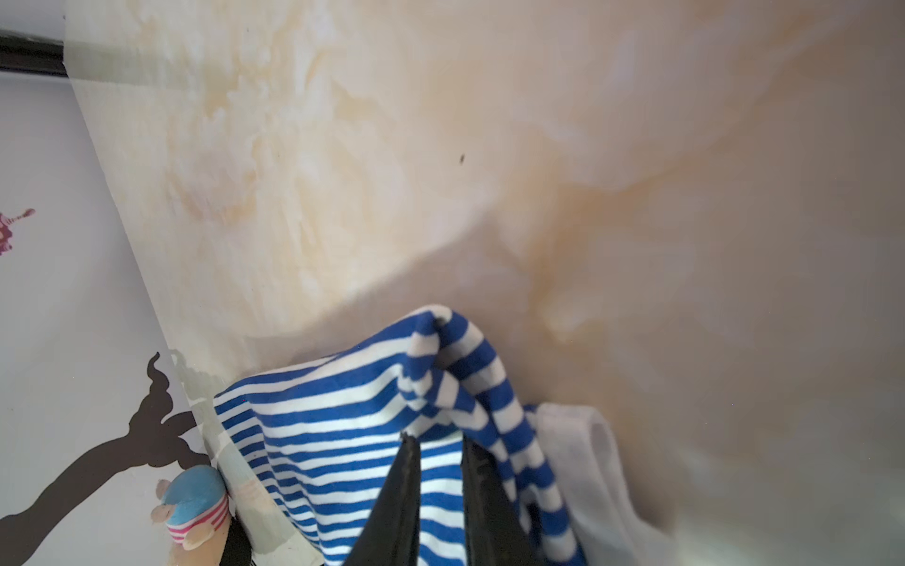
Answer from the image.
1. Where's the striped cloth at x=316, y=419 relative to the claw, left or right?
Looks like left.
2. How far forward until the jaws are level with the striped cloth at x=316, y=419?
Close to 0.035 m.
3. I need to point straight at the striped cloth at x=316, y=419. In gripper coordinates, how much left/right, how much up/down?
The gripper should go 0.052 m to the left and 0.029 m down.
